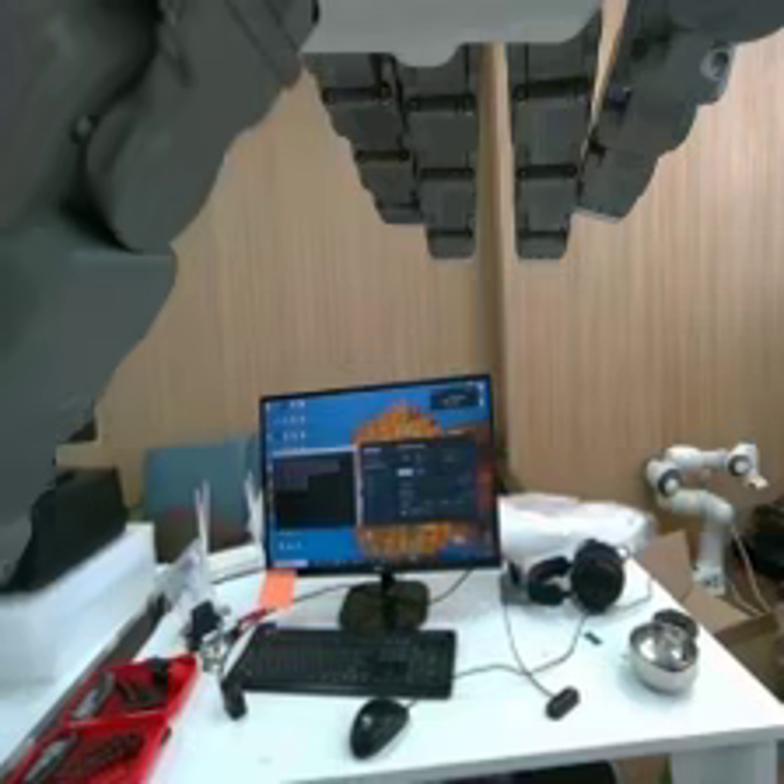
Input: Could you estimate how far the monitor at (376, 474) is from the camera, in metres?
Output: 1.095m
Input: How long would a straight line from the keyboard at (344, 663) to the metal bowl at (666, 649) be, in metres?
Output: 0.582m
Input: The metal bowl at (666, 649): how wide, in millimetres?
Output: 107mm
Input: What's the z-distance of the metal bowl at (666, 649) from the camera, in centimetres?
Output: 82.1cm
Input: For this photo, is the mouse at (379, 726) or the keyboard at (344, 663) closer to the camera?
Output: The mouse
